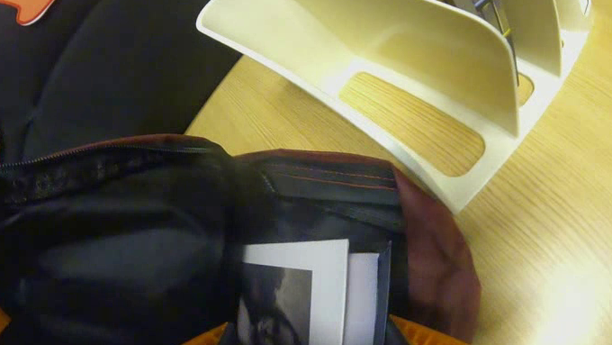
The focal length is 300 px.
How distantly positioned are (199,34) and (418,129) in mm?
432

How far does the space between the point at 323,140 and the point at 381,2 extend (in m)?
0.183

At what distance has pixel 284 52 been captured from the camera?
26.2 centimetres

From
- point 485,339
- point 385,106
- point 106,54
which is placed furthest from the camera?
point 106,54

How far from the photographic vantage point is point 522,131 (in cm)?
19.5

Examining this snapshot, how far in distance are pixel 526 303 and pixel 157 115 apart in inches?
24.00

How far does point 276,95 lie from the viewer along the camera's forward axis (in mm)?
398

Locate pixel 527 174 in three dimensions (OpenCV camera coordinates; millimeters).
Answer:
(196, -6, 202)

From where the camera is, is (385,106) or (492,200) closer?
(492,200)

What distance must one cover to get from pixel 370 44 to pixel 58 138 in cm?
49.5

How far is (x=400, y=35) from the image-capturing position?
7.71 inches

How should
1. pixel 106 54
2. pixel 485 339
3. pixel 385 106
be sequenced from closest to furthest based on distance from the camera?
1. pixel 485 339
2. pixel 385 106
3. pixel 106 54

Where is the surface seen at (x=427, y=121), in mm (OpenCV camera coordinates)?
(114, -58, 256)

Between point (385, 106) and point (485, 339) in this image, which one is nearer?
point (485, 339)

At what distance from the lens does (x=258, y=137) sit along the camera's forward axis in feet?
1.273

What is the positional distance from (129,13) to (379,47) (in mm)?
397

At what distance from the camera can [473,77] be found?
0.572 ft

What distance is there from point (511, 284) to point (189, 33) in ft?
1.980

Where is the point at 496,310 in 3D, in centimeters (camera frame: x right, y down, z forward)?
(16.5, 12.5, 18.1)

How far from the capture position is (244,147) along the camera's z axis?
40.1 centimetres

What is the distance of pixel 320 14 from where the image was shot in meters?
0.247

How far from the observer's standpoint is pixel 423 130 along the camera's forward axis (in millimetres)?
255

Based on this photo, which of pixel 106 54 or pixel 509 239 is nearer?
pixel 509 239
